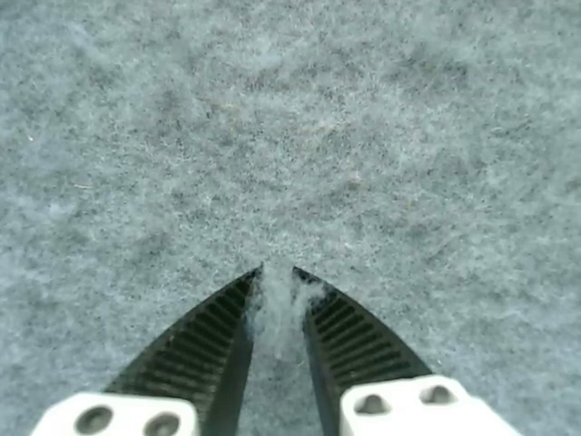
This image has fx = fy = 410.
Prompt: How far would I have to move to get from pixel (478, 262) to pixel (84, 228) in a straight line (centimetres)? Just the number.
Response: 13.5

Prompt: If I'm looking through this camera, how far away is pixel (478, 262) (centimetres)? Just the number.
Response: 13.9

Prompt: How far is pixel (531, 283) from where the picture was taken (centimetres)? Just the number.
Response: 13.8

Prompt: Please report the distance between the lens and pixel (514, 421). Use centimetres. Just the number.
Response: 13.4

Prompt: How far are pixel (442, 246) and pixel (531, 283) from each other (centimetres)? Just the number.
Response: 3.2

